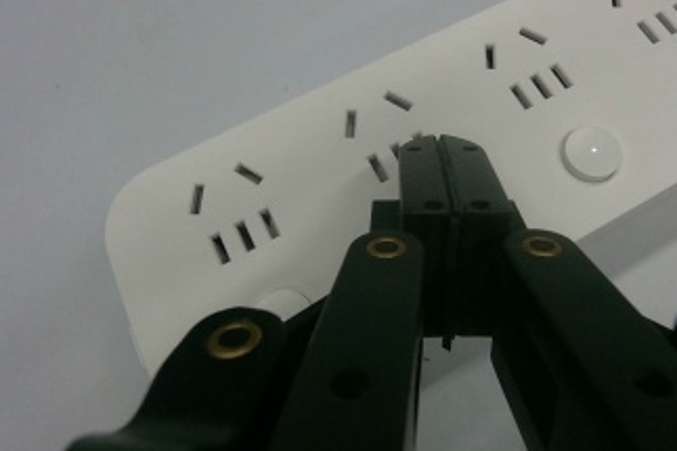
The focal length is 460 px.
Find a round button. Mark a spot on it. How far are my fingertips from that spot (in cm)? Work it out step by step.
Where the fingertips would meet: at (426, 179), depth ≈ 10.8 cm
Round button: at (594, 154), depth ≈ 11.2 cm
Forward = object depth − fingertip depth = 11.2 − 10.8 = 0.4 cm
Right of the fingertips ≈ 4.2 cm
Down from the fingertips ≈ -0.7 cm
Straight-line distance = √(forward² + right² + down²) = √(0.4² + 4.2² + (-0.7)²) = 4.3 cm
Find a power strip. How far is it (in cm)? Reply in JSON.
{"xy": [621, 74], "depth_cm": 12.1}
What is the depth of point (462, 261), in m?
0.082
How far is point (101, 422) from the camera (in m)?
0.123
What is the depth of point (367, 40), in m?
0.164
